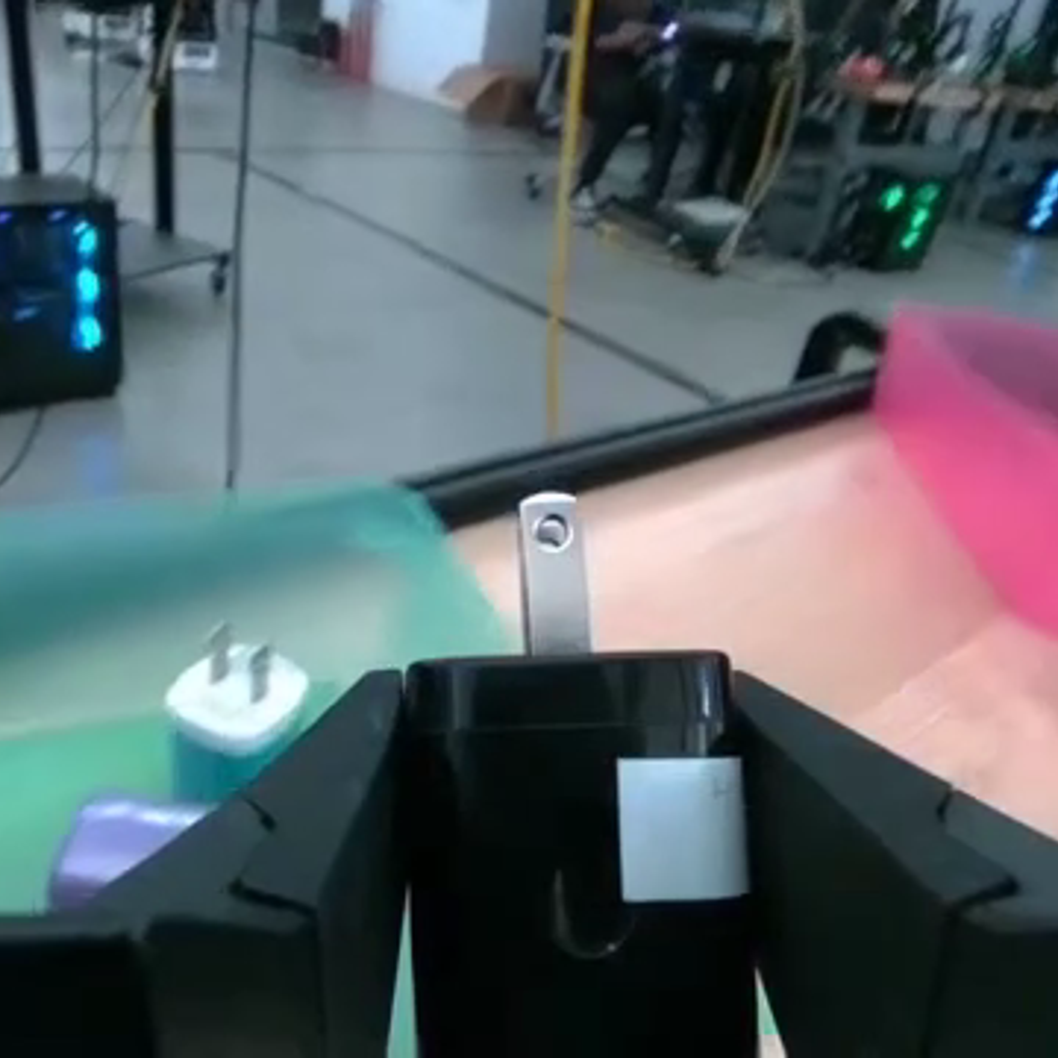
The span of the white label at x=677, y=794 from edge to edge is 1.2 centimeters.
